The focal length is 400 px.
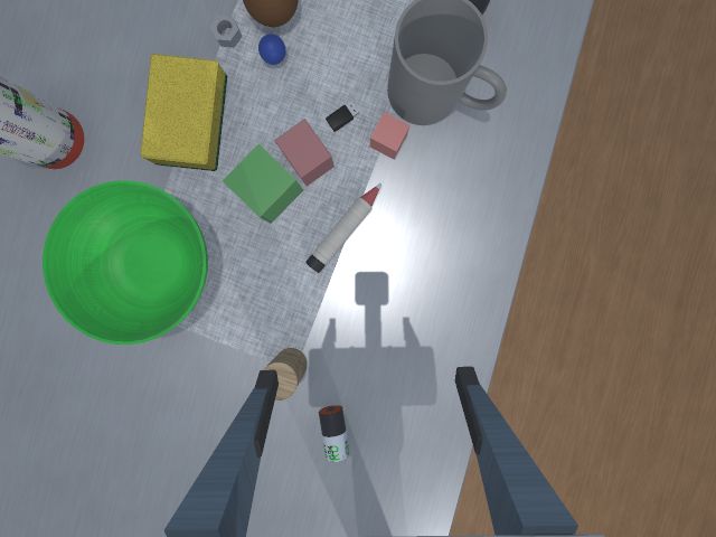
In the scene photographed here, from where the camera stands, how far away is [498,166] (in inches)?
16.94

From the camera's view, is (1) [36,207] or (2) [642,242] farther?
(2) [642,242]

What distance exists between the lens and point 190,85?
40.0 cm

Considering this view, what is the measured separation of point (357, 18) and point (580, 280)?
38.26 inches

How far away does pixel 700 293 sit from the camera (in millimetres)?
1108

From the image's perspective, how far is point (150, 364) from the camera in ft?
1.425

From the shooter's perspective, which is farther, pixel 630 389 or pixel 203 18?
pixel 630 389

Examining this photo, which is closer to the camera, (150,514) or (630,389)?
(150,514)

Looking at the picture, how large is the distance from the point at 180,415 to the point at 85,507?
0.146 metres

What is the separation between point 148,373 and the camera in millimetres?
435

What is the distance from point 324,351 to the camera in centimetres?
43.3

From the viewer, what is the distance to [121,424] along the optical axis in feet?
1.427

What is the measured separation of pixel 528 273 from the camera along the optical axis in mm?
1112

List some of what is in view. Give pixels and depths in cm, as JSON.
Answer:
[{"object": "cube", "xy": [263, 184], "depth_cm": 38.1}, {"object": "marker", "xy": [342, 229], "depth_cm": 41.2}, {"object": "plug", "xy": [342, 115], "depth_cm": 42.2}, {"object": "cylinder", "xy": [288, 370], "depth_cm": 36.5}, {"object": "block", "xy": [305, 152], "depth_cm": 38.8}, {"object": "mug", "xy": [439, 56], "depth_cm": 42.4}]

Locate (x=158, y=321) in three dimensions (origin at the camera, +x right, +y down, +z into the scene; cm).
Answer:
(-20.6, 5.5, 40.9)

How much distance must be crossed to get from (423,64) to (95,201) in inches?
14.40

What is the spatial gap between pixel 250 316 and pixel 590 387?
41.91 inches

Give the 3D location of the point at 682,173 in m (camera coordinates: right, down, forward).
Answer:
(0.908, -0.264, 1.107)
